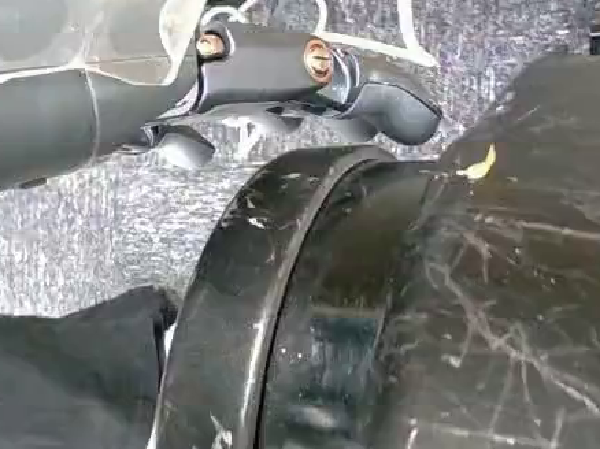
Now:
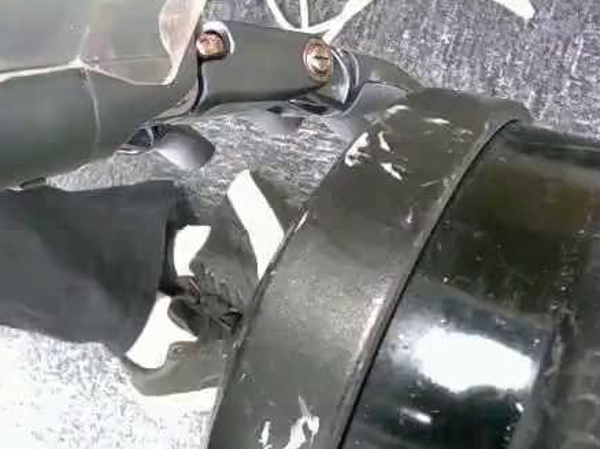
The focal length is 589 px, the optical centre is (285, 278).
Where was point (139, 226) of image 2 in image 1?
[128, 336]
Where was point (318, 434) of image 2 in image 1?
[233, 445]
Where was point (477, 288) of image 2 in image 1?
[334, 298]
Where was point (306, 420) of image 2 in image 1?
[221, 436]
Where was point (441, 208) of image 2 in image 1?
[299, 243]
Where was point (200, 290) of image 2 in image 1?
hidden
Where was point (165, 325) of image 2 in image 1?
hidden
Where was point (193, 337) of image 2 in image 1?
hidden
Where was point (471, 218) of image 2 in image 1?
[325, 245]
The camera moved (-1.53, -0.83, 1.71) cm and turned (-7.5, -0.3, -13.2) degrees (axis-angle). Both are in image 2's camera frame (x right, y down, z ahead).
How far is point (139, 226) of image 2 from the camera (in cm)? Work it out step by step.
In image 1: (128, 336)
Lens distortion: small
Corrected for the turn = (128, 336) rotated by (7.5, 0.3, 13.2) degrees = (131, 222)
Disparity in x = 131 − 139 = -8 px, too small to triangulate
Depth by eye ≈ 77.9 cm
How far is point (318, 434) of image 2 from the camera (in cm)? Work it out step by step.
In image 1: (233, 445)
Lens distortion: small
Corrected for the turn = (233, 445) rotated by (7.5, 0.3, 13.2) degrees = (210, 350)
Disparity in x = 210 − 318 = -108 px
Pixels from centre = 210 − 285 = -75 px
Depth = (focal length × move right − pixels from centre × move ahead) / disparity = (589 × (-1.53) − (-75) × 1.71) / (-108) = (-901.17 − (-128.25)) / (-108) = -772.92 / (-108) = 7.2 cm
